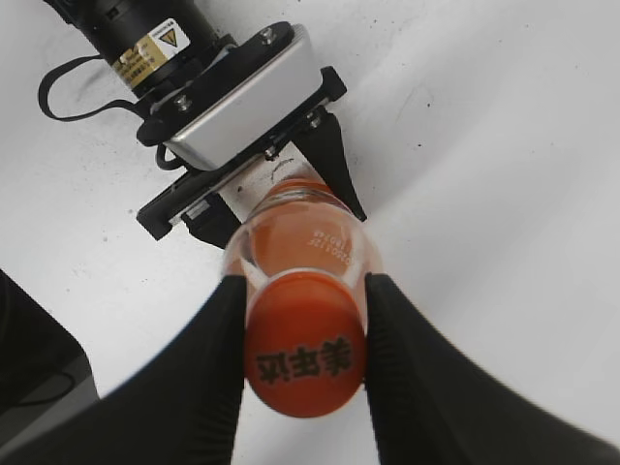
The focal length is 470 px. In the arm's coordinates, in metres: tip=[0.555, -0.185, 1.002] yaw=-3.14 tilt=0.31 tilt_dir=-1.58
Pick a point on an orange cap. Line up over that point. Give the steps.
Orange cap: pixel (305, 341)
Where the gripper would land: (307, 314)
Gap right in the image ≈ -0.001 m
Gap up in the image ≈ -0.001 m
Image right, in the arm's axes = (cos(yaw), sin(yaw)) = (cos(-3.14), sin(-3.14)) = (-1.000, -0.002)
Image up, in the arm's axes = (-sin(yaw), cos(yaw)) = (0.002, -1.000)
Move = gap right * image right + gap up * image up = -0.001 * (-1.000, -0.002) + (-0.001) * (0.002, -1.000) = (0.001, 0.001) m
Goal = tip + move = (0.555, -0.185) + (0.001, 0.001) = (0.556, -0.184) m
Distance to move = sqrt(0.001^2 + 0.001^2) = 0.001 m
Lined up before the move (within 0.02 m)? 0.001 < 0.02, so yes
